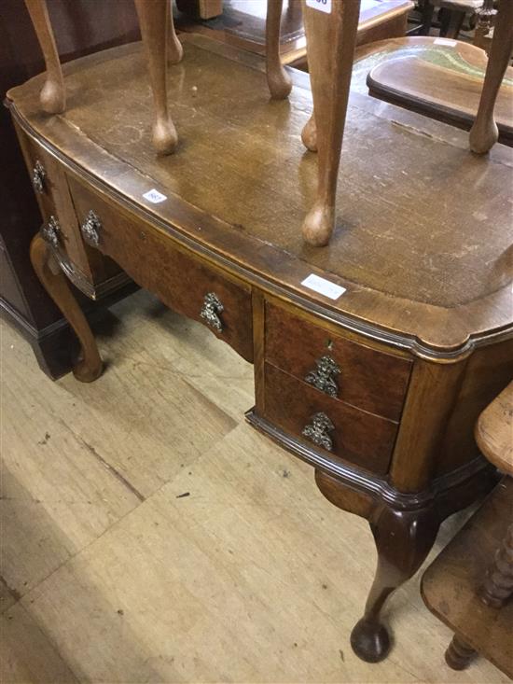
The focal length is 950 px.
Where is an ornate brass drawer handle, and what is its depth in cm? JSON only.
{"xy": [320, 431], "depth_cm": 159.0}
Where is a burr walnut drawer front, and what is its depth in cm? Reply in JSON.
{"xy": [167, 269], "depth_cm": 169.0}
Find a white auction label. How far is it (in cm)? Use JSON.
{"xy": [323, 286], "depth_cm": 145.0}
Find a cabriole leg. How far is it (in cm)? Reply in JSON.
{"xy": [392, 572], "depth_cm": 166.8}
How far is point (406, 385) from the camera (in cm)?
143.2
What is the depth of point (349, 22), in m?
1.318
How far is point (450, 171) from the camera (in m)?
1.682
